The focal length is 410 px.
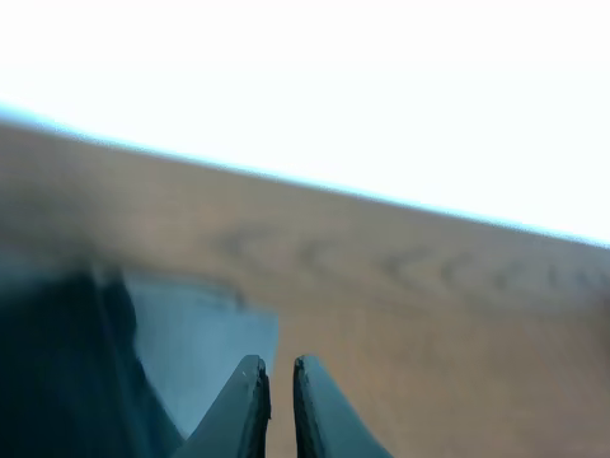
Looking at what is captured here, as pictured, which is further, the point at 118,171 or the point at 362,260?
the point at 362,260

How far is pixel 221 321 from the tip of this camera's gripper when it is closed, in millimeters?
200

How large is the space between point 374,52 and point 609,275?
2.247ft

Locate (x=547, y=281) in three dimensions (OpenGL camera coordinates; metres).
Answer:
(0.369, -0.081, -0.649)

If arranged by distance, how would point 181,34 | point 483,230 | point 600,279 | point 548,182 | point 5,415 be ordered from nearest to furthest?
1. point 5,415
2. point 181,34
3. point 548,182
4. point 483,230
5. point 600,279

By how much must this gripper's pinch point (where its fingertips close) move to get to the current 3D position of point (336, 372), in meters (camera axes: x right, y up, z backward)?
(0.034, -0.096, -0.283)

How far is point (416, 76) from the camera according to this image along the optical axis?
0.375 m

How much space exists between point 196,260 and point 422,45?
26.6 cm

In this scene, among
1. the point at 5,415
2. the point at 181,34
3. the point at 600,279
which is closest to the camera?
the point at 5,415

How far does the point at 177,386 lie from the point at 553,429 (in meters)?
0.451

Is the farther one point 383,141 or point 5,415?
point 383,141

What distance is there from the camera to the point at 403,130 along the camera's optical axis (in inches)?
17.05

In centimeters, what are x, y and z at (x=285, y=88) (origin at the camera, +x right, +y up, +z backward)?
(-1.8, 12.2, -35.8)

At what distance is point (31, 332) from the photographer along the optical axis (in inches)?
9.07

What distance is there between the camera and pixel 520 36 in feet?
1.178

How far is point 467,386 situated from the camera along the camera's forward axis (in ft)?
1.478

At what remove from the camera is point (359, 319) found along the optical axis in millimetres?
424

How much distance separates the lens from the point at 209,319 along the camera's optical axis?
0.923 ft

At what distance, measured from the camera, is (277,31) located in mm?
311

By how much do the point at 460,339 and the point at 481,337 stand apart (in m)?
0.037

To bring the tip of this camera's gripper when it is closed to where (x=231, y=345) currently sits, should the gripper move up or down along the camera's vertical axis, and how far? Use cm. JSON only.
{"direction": "down", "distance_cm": 4.5}

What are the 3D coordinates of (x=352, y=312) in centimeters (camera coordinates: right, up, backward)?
(4.8, -8.5, -42.5)

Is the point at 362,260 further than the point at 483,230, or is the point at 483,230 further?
the point at 483,230

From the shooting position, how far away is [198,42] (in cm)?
30.6

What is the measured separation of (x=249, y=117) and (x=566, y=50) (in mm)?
291

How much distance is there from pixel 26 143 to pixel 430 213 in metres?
0.487

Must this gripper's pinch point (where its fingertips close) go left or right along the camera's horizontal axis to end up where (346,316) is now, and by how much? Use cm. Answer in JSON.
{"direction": "right", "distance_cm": 4.7}
